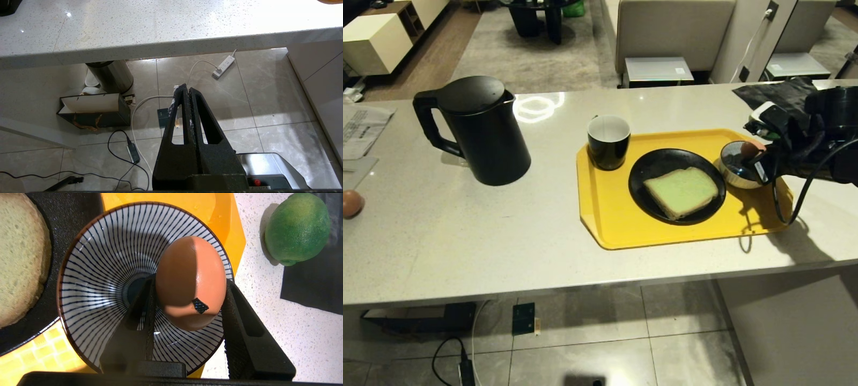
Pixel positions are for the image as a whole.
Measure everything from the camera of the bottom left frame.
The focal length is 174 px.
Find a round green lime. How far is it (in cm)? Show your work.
Pixel: (297, 228)
Endpoints: (274, 210), (322, 249)
Apparent size = √((322 - 274)² + (249 - 210)²) = 62 px
True size ≈ 6.9 cm
Distance = focal length · true size / apparent size = 174 · 6.9 / 62 = 19.4 cm
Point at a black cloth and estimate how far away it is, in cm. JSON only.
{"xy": [311, 284], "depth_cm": 26.4}
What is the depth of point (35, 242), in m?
0.107
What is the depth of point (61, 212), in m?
0.120
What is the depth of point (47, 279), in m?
0.116
